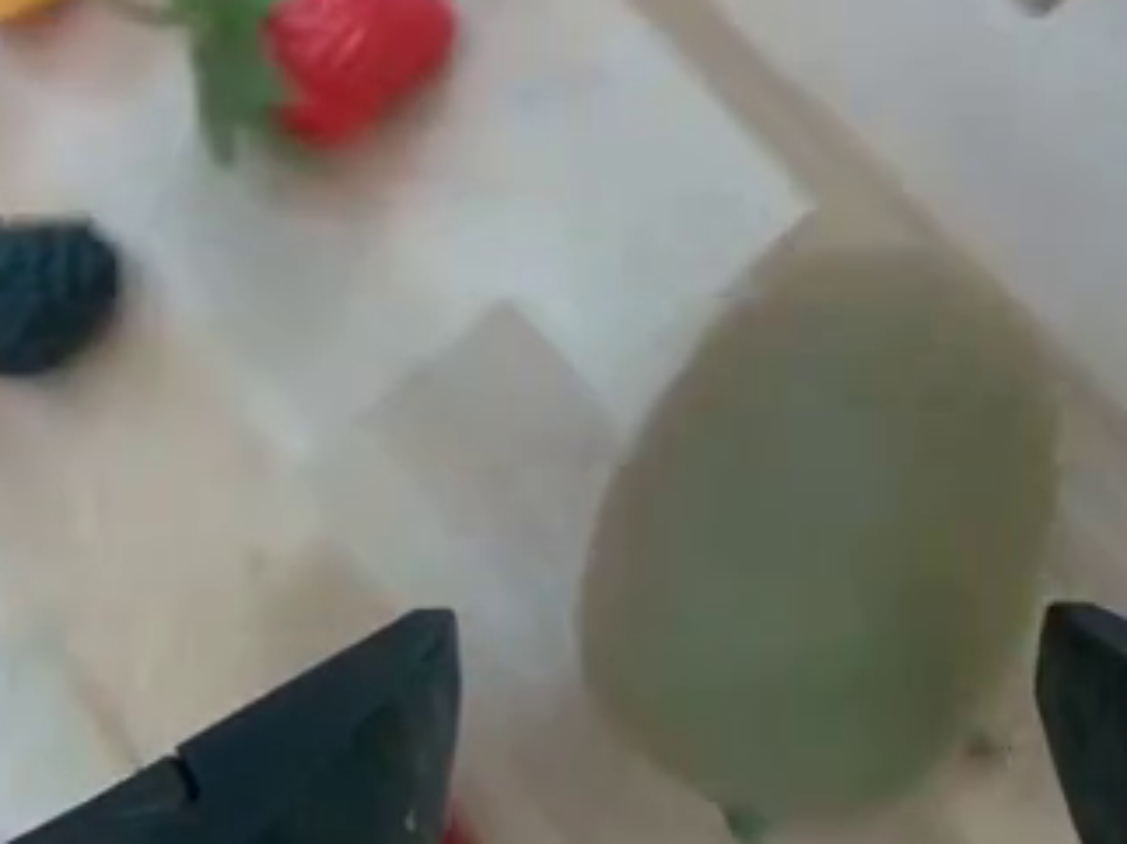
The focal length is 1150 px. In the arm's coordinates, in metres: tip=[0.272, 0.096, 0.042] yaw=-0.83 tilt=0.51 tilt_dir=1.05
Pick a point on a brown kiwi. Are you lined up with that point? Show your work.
Brown kiwi: pixel (824, 534)
Going straight down, the gripper lands at: (803, 649)
Offset right in the picture ≈ 0.002 m
Offset up in the picture ≈ 0.016 m
Picture right, in the arm's axes = (cos(yaw), sin(yaw)) = (cos(-0.83), sin(-0.83)) = (0.675, -0.738)
Picture up, in the arm's axes = (-sin(yaw), cos(yaw)) = (0.738, 0.675)
Move = offset right · picture right + offset up · picture up = 0.002 · (0.675, -0.738) + 0.016 · (0.738, 0.675) = (0.013, 0.009) m
Target = tip + move = (0.272, 0.096) + (0.013, 0.009) = (0.285, 0.105) m
Distance to move = √(0.013² + 0.009²) = 0.016 m
Lined up (within 0.02 m)? 0.016 < 0.02, so yes
